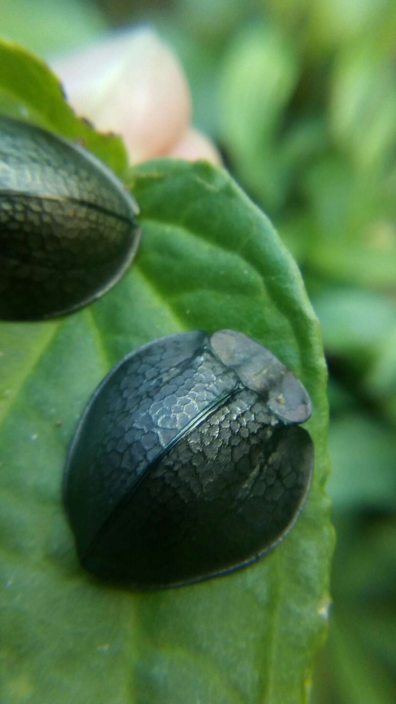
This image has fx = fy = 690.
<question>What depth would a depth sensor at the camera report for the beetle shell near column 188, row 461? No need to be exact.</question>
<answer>About 3 centimetres</answer>
